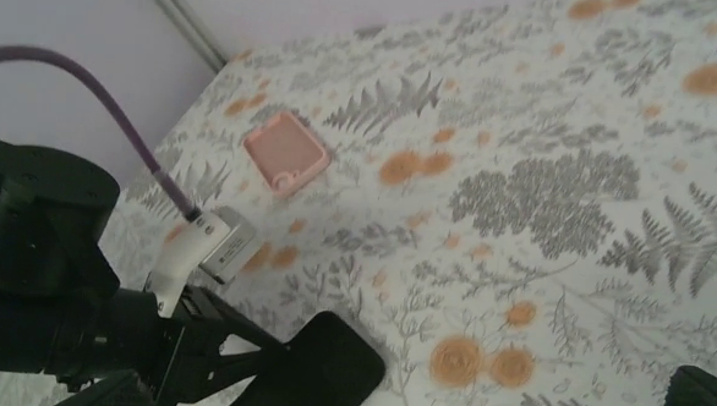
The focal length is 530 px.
the spot at (305,230) depth beyond the spot at (567,153) (inches)	4.0
camera depth of the spot at (97,398) (inches)	3.3
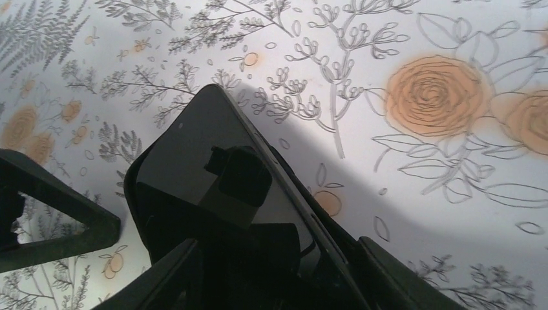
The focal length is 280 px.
the spot at (274,296) depth beyond the spot at (383,268) (inches)	1.2
camera depth of the spot at (272,279) (inches)	4.0
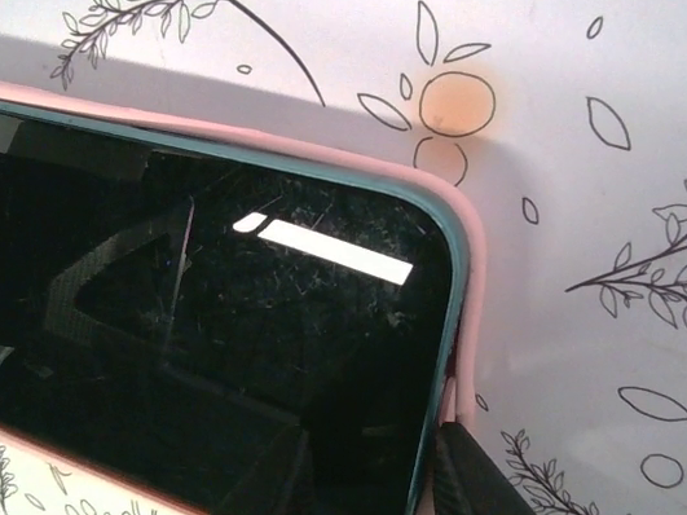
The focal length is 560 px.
camera depth of the spot at (515,158) (inches)	3.6
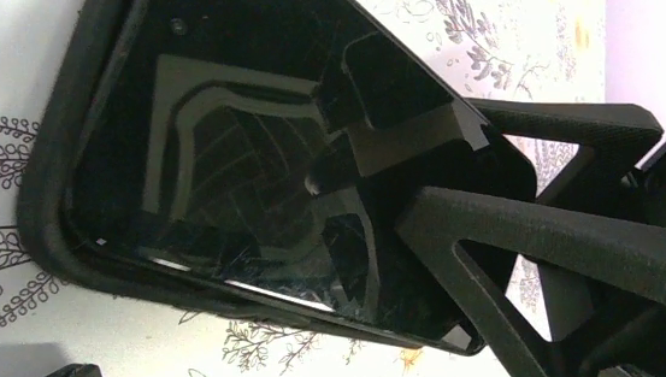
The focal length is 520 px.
camera depth of the spot at (388,56) (inches)	5.4
